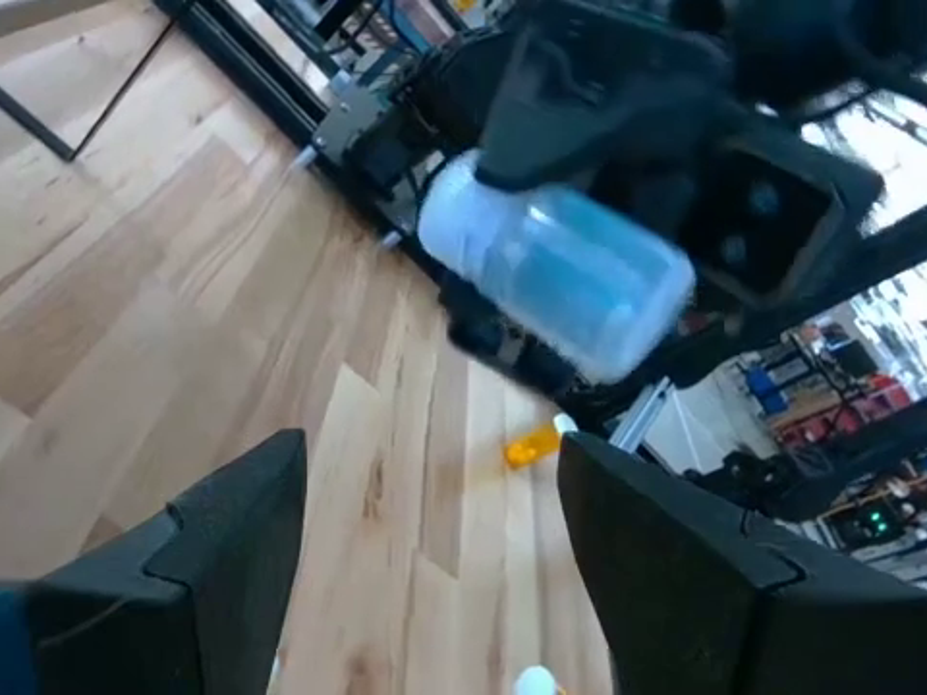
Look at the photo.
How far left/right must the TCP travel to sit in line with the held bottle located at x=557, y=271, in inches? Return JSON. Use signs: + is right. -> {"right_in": 1.4}
